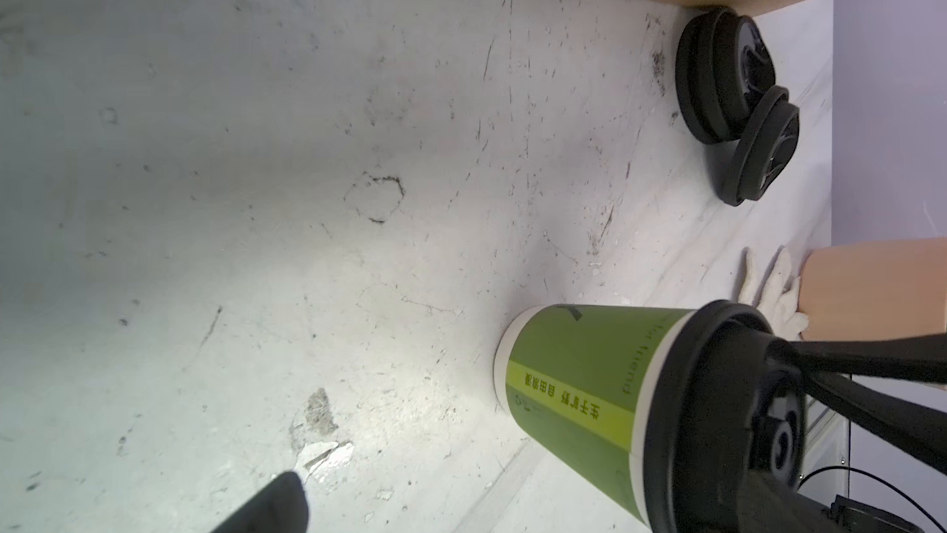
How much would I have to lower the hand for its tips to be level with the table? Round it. The drop is 0.11 metres.
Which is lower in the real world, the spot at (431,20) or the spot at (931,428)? It's the spot at (431,20).
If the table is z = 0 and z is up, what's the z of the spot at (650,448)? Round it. Its height is 0.10 metres.
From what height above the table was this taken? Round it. The camera is at 0.18 metres.
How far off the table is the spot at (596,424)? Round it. Its height is 0.08 metres.
